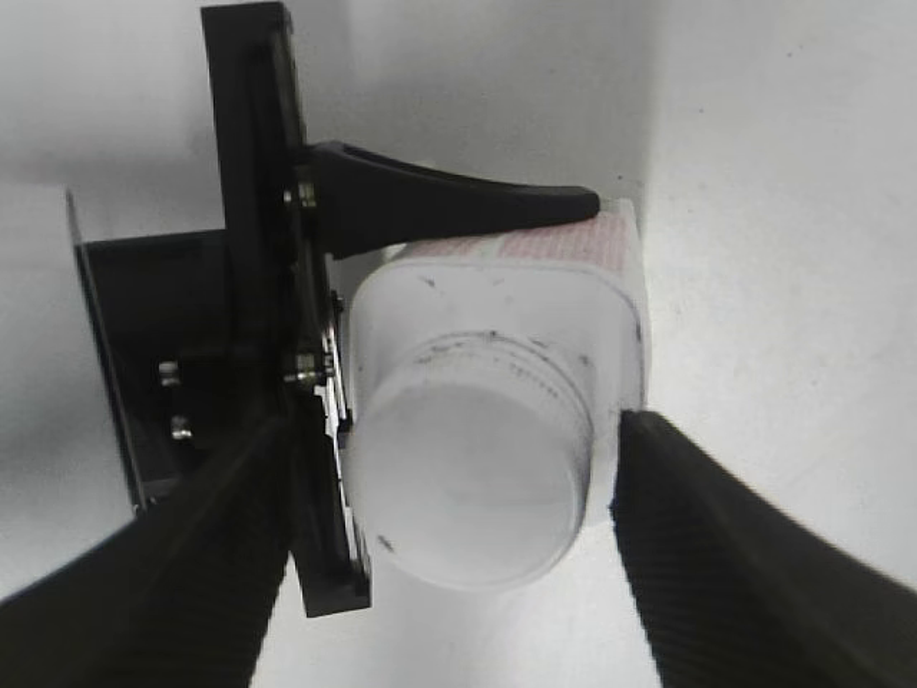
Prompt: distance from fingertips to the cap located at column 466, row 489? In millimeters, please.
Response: ~14 millimeters

